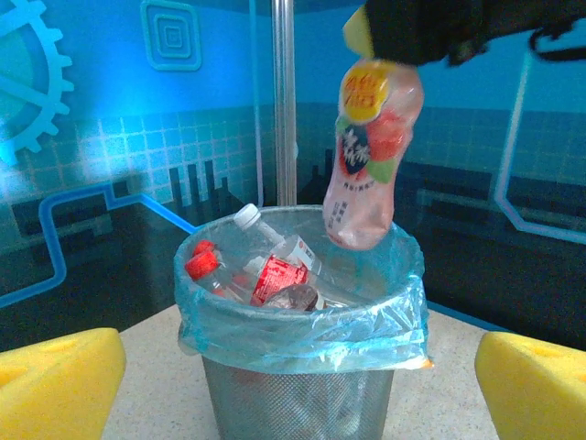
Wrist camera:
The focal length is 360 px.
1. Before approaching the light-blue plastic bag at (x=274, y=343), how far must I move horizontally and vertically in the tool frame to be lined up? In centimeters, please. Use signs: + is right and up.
[-2, -14]
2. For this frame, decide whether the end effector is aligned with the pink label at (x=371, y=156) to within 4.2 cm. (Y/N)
N
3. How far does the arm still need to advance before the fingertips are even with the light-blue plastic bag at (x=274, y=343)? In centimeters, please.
13
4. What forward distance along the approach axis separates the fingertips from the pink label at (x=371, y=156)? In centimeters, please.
22
